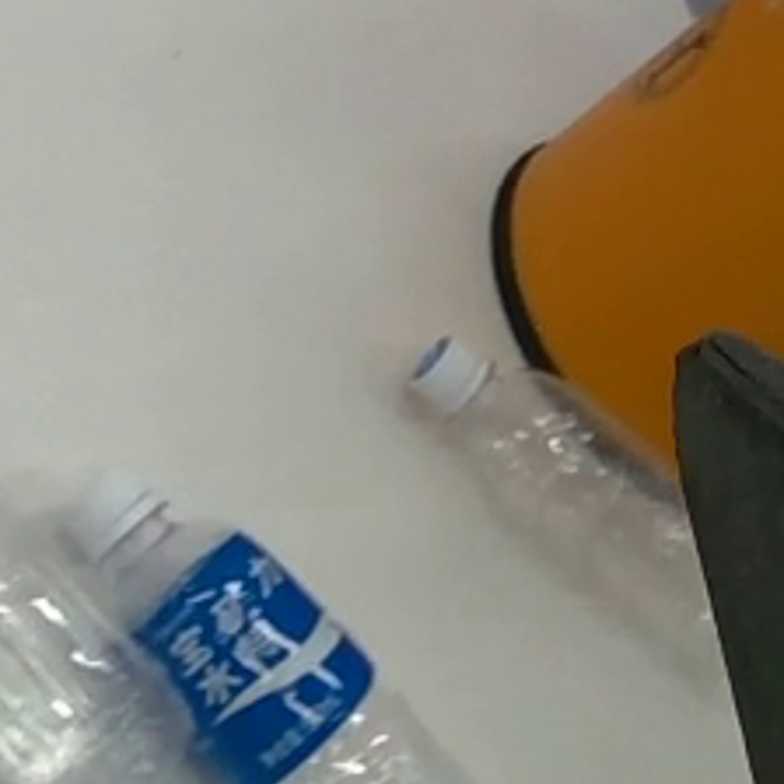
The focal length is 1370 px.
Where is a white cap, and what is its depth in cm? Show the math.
Pixel: (117, 502)
Endpoints: (71, 542), (141, 484)
Apparent span = sqrt((141 - 71)^2 + (542 - 484)^2) = 91 px
Actual span: about 3.1 cm
Distance = focal length * actual span / apparent span = 1370 * 3.1 / 91 = 46.7 cm
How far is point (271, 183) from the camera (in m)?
0.638
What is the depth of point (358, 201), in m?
0.668
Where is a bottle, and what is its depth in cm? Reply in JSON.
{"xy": [554, 463], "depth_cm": 64.8}
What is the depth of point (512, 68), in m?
0.803
